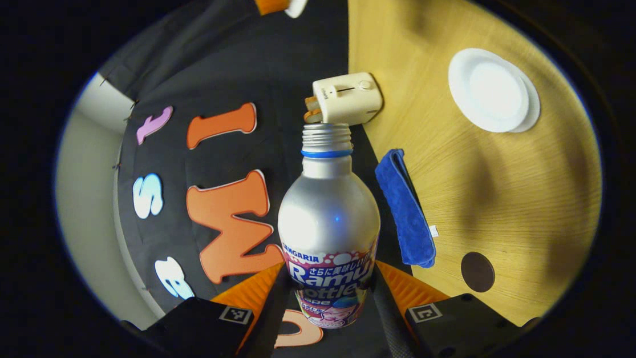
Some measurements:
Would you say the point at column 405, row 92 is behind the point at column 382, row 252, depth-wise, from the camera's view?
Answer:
no
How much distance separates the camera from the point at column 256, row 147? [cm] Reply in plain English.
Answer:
The depth is 52.9 cm.
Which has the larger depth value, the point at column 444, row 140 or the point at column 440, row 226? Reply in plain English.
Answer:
The point at column 440, row 226 is the farther one.
